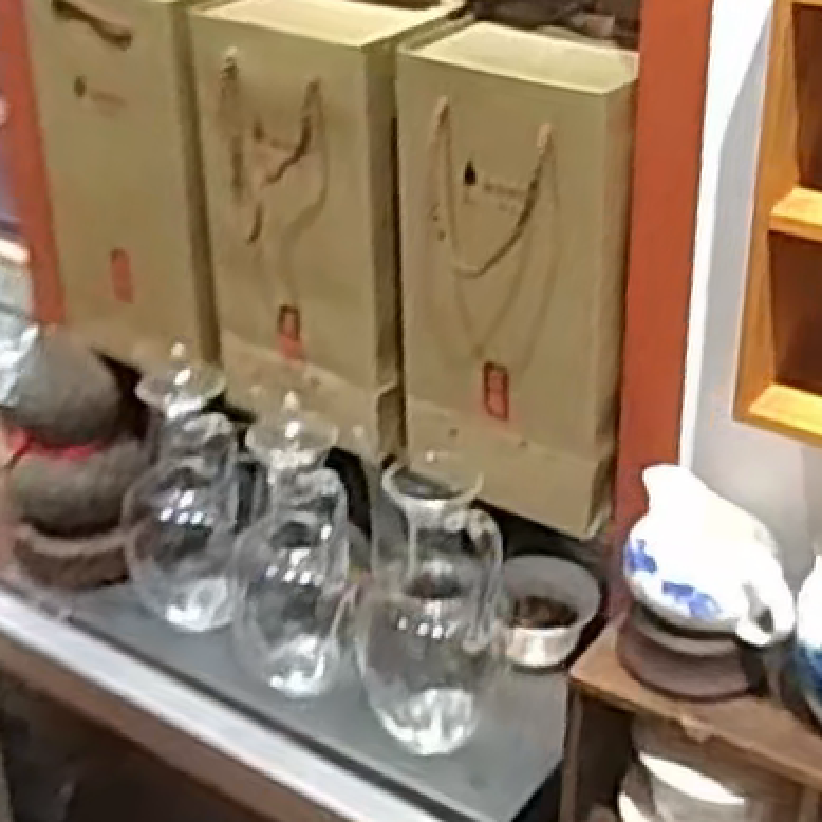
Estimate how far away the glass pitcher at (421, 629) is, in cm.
82.6
